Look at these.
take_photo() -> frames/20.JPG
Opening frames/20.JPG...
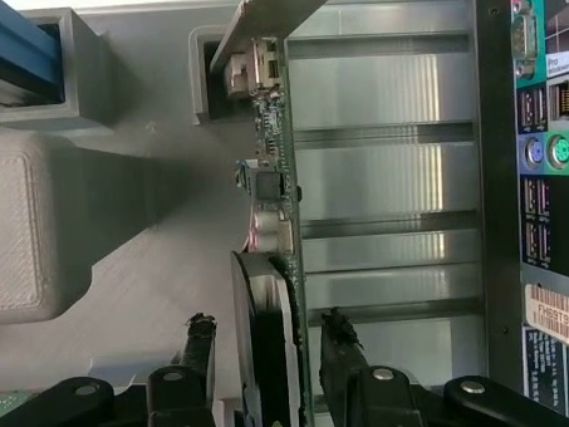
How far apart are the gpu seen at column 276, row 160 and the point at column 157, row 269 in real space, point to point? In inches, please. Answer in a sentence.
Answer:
The point at column 157, row 269 lies at a distance from the gpu seen at column 276, row 160 of about 3.7 inches.
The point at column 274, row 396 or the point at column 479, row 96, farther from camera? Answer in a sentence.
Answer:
Ranking the point at column 274, row 396 and the point at column 479, row 96 by depth, the farther comes out as the point at column 479, row 96.
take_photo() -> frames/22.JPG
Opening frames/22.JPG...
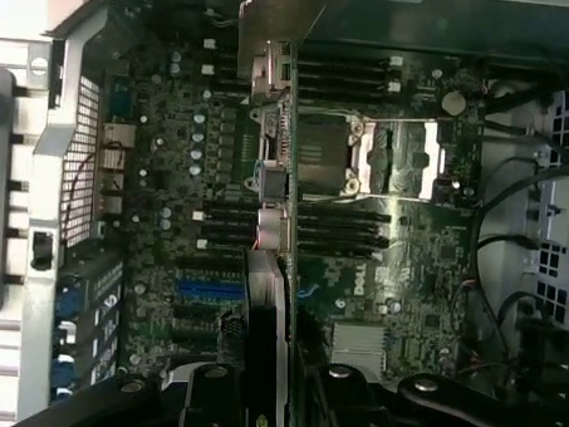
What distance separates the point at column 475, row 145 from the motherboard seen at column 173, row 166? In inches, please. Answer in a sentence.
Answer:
The direct distance between the point at column 475, row 145 and the motherboard seen at column 173, row 166 works out to 9.8 inches.
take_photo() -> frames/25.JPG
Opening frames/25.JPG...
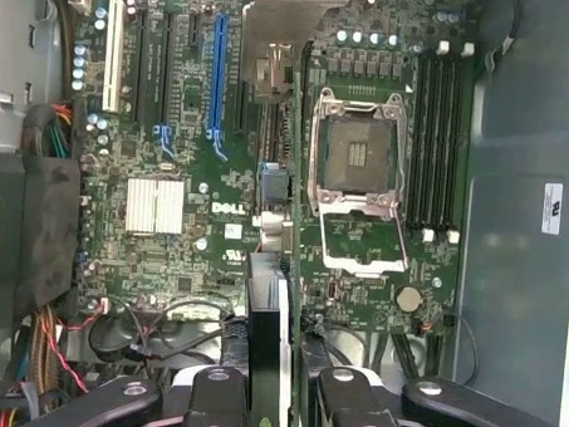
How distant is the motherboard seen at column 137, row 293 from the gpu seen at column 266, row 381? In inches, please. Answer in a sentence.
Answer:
distance from the gpu seen at column 266, row 381 to the motherboard seen at column 137, row 293 is roughly 11.2 inches
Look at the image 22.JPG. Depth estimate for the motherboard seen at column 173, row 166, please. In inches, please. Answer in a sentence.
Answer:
The distance from the camera to the motherboard seen at column 173, row 166 is 15.5 inches.
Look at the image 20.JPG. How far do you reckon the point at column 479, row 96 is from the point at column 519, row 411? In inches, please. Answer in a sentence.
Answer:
The distance separating the point at column 479, row 96 and the point at column 519, row 411 is roughly 5.6 inches.
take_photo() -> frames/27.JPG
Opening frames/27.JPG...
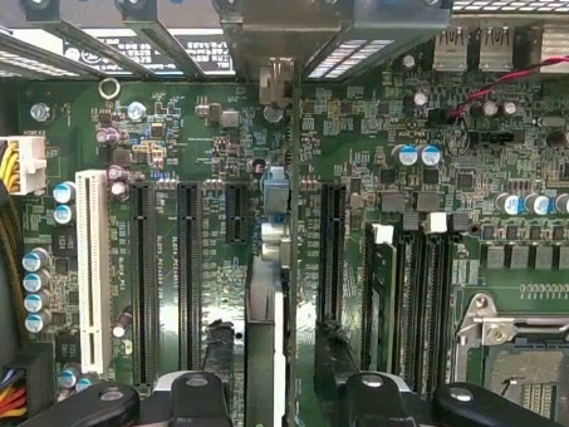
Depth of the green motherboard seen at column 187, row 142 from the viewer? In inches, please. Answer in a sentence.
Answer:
The green motherboard seen at column 187, row 142 sits 8.2 inches from the camera.
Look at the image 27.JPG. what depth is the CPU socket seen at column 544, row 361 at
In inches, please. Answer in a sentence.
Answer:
Along the camera's viewing axis, the CPU socket seen at column 544, row 361 is 9.1 inches out.
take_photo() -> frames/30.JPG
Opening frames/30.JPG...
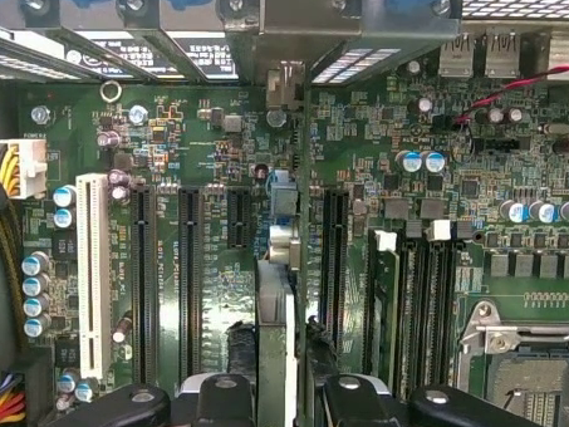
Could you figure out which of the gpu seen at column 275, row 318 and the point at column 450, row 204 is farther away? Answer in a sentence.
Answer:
For the gpu seen at column 275, row 318 versus the point at column 450, row 204, the deeper object is the point at column 450, row 204.
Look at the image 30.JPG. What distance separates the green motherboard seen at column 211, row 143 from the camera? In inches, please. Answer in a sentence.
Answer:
Measured from the camera, the green motherboard seen at column 211, row 143 is 8.2 inches away.
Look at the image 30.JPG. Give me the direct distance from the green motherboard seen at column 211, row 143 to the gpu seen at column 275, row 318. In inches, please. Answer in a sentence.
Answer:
Between the green motherboard seen at column 211, row 143 and the gpu seen at column 275, row 318, the distance is 3.7 inches.
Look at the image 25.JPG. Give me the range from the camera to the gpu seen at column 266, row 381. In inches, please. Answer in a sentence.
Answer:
From where the picture was taken, the gpu seen at column 266, row 381 is about 5.2 inches away.
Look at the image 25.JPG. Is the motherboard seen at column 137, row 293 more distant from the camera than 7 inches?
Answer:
Yes
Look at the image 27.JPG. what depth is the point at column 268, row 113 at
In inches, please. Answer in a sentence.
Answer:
The image puts the point at column 268, row 113 at a depth of 8.2 inches.
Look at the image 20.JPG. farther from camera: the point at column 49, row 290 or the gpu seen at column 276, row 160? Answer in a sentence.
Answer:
Of the point at column 49, row 290 and the gpu seen at column 276, row 160, the one farther from the camera is the gpu seen at column 276, row 160.
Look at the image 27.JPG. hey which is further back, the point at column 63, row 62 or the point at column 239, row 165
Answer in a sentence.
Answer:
Between the point at column 63, row 62 and the point at column 239, row 165, the more distant from the lens is the point at column 239, row 165.
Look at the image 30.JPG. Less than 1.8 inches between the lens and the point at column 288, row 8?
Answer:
No
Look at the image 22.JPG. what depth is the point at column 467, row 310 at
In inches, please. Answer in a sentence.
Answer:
The point at column 467, row 310 sits 17.0 inches from the camera.
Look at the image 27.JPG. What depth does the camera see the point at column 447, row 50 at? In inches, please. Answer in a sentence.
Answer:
Seen from the camera, the point at column 447, row 50 lies at a depth of 7.7 inches.
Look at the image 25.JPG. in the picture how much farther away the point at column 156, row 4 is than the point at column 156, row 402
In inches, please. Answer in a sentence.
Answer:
The point at column 156, row 4 sits deeper in the scene than the point at column 156, row 402, by 11.0 inches.
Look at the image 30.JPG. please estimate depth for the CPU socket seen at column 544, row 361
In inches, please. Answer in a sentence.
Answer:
The CPU socket seen at column 544, row 361 has a depth from the camera of 9.0 inches.
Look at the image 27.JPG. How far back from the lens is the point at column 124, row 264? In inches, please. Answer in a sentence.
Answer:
The image puts the point at column 124, row 264 at a depth of 8.5 inches.
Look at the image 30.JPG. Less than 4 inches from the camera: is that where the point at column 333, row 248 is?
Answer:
No
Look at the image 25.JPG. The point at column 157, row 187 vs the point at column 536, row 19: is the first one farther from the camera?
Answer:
Yes
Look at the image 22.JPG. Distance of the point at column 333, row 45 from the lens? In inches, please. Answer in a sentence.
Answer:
Measured from the camera, the point at column 333, row 45 is 15.6 inches away.
